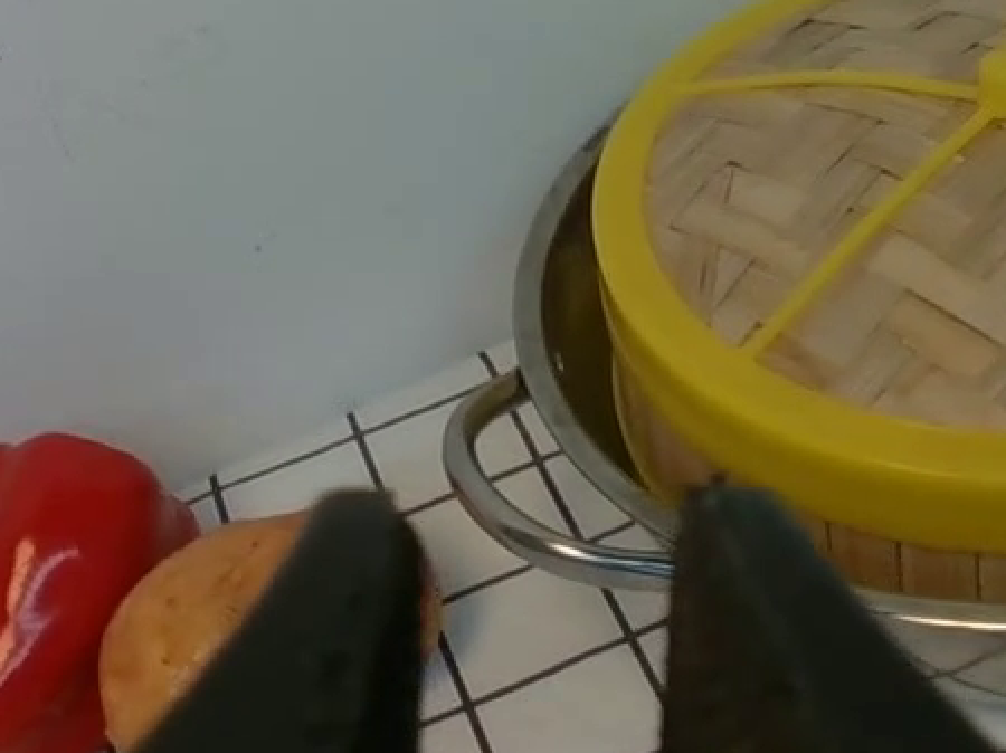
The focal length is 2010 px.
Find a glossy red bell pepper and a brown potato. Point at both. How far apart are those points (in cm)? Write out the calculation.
Glossy red bell pepper: pixel (50, 517), depth ≈ 53.0 cm
Brown potato: pixel (179, 617), depth ≈ 50.7 cm
Offset in the image plane ≈ 4.3 cm
Depth offset = 53.0 - 50.7 = 2.3 cm
Straight-line distance = √(offset in the image plane² + depth offset²) = √(4.3² + 2.3²) = 4.9 cm
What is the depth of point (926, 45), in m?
0.556
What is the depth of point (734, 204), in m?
0.519
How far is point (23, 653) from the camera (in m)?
0.519
